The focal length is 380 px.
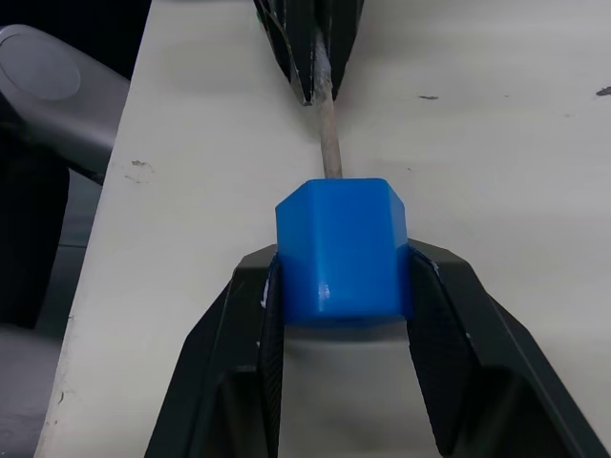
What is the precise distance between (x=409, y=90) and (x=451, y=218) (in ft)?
0.157

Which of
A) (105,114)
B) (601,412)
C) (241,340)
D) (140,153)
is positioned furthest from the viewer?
(105,114)

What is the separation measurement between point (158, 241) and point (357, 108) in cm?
7.4

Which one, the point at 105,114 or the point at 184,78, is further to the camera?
the point at 105,114

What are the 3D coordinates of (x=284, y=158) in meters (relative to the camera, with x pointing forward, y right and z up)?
(0.114, -0.006, 0.020)

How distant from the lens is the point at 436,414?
70 mm

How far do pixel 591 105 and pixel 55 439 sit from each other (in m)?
0.183

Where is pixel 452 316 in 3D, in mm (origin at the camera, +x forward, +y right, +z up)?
(64, 26, -16)

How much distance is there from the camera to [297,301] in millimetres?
80

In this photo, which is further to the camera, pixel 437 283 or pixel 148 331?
pixel 148 331

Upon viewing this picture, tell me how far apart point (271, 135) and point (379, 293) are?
6.5 cm

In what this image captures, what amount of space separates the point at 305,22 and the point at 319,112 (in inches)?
0.96

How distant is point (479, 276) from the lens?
0.324ft

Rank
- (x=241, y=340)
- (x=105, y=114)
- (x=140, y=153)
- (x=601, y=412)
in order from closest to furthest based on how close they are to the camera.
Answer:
(x=241, y=340)
(x=601, y=412)
(x=140, y=153)
(x=105, y=114)

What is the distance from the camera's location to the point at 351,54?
0.130 meters

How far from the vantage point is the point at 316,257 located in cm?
7.7

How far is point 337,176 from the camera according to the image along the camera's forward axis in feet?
0.340

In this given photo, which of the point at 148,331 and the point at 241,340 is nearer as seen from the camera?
the point at 241,340

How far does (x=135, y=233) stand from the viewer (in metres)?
0.105

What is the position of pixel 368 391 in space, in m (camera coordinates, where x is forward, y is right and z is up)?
(0.087, 0.015, -0.039)

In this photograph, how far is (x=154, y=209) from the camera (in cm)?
10.9

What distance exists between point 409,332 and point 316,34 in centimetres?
8.4

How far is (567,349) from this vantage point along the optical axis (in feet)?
0.299
